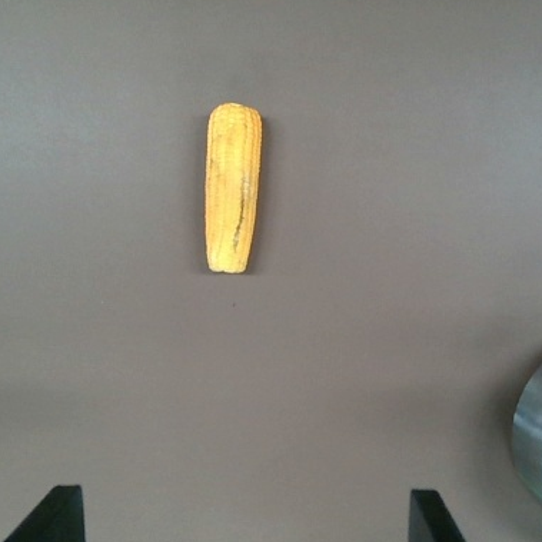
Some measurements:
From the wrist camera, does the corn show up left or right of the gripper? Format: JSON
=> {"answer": "left"}
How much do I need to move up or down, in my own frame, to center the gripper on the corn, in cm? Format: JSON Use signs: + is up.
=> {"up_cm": 12.1}
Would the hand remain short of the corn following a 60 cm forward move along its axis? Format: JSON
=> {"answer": false}
